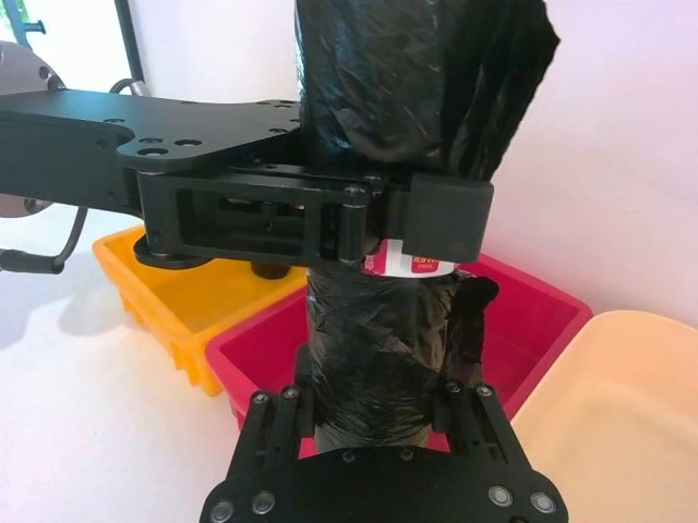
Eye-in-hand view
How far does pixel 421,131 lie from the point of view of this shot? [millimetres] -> approximately 90 millimeters
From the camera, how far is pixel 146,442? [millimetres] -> approximately 304 millimeters
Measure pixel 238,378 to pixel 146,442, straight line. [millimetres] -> approximately 103 millimeters
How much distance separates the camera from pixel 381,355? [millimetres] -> approximately 131 millimeters
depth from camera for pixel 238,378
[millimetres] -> approximately 265 millimeters
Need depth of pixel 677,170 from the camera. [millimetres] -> approximately 299 millimeters
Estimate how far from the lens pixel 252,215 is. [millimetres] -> approximately 96 millimeters
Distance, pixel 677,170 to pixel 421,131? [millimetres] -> approximately 303 millimeters
